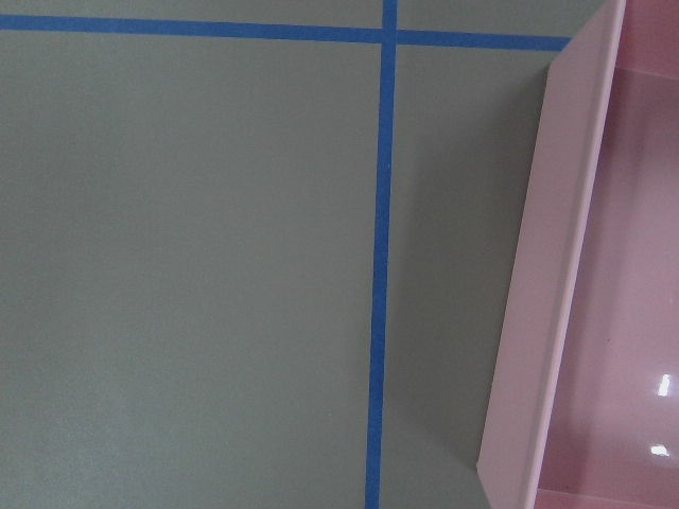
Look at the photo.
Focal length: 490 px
Relative to the camera, the spot at (651, 213) sits at a depth of 0.338 metres.
The picture puts the spot at (146, 165) at a depth of 0.335 metres.
Judging by eye, the spot at (551, 328) is 0.249 metres from the camera.
Relative to the camera, the spot at (477, 29) sits at a depth of 0.335 metres.
The camera depth at the spot at (403, 337) is 0.343 metres.
From the lens, the spot at (22, 33) is about 0.330 metres away.
The camera is separated from the spot at (177, 341) by 0.340 metres.
